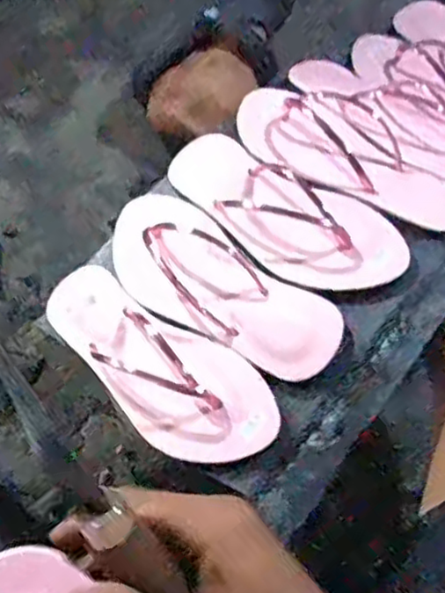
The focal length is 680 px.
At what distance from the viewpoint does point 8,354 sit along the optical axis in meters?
0.70

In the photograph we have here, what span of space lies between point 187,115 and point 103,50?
0.439ft

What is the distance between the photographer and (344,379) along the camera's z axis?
519 millimetres

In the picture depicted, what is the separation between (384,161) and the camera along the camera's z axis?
2.065 ft

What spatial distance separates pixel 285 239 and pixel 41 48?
1.310 feet

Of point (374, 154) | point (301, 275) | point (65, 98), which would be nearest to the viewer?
point (301, 275)

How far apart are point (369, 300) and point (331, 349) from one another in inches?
1.94

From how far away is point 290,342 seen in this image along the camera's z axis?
1.762 ft

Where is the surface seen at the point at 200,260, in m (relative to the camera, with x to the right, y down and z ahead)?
(-0.019, -0.029, 0.588)

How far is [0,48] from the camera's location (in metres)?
0.80

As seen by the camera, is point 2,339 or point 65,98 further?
point 65,98

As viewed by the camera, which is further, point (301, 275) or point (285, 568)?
point (301, 275)

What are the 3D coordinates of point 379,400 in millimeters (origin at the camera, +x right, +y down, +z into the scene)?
(119, 80, 512)

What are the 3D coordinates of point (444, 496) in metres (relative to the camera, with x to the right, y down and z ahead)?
(0.162, 0.147, 0.485)

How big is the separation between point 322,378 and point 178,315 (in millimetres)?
135

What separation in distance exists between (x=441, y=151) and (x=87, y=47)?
40.0 cm

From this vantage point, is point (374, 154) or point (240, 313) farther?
point (374, 154)

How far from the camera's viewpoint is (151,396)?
0.55m

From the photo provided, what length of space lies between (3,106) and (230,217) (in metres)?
0.34

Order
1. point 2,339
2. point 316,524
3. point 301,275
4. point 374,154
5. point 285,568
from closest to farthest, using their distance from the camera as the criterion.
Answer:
1. point 285,568
2. point 316,524
3. point 301,275
4. point 374,154
5. point 2,339

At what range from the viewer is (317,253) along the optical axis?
56.4cm

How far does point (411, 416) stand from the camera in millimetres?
506

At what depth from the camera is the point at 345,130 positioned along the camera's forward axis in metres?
0.65
